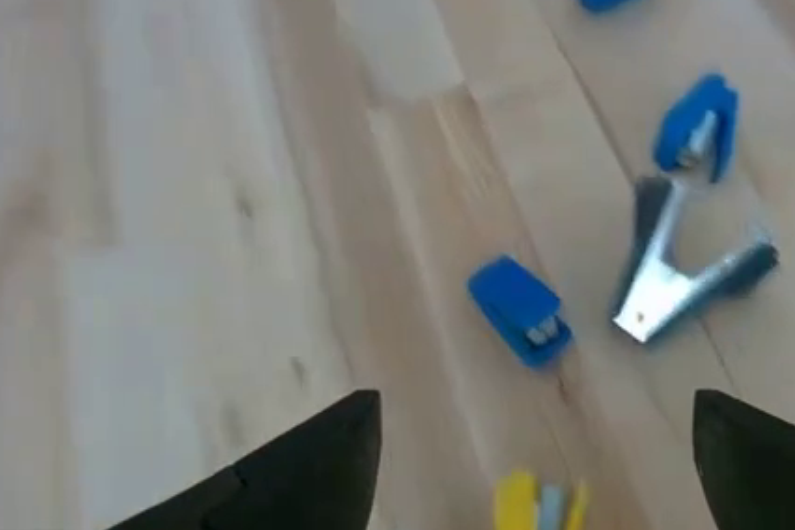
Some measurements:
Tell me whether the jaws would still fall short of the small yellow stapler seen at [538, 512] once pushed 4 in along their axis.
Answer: no
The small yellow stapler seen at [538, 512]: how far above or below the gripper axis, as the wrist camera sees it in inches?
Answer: down by 2.3 in
